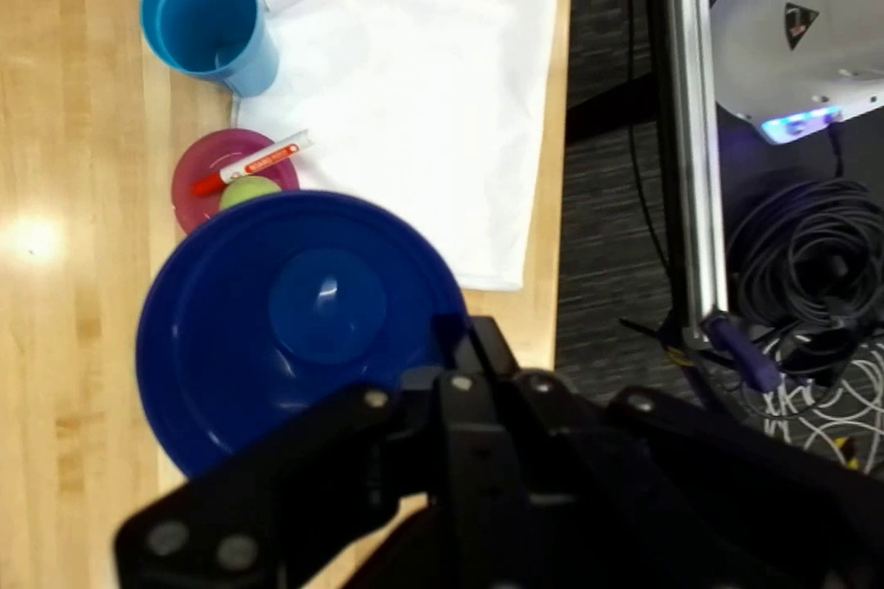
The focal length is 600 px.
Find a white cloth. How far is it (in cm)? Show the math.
Location: (410, 147)
Endpoints: (234, 111), (540, 148)
Span in the image = √((540 − 234)² + (148 − 111)²) = 308 px
Physical span ≈ 30.4 cm
Distance = focal length × physical span / span in the image = 600 × 30.4 / 308 = 59.2 cm
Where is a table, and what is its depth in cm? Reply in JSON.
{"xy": [50, 393], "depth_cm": 63.1}
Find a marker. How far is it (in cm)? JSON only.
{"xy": [254, 163], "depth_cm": 53.8}
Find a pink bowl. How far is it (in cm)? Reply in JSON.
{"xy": [194, 163], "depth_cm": 55.6}
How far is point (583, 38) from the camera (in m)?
1.616
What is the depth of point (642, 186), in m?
1.651
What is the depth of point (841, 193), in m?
0.575
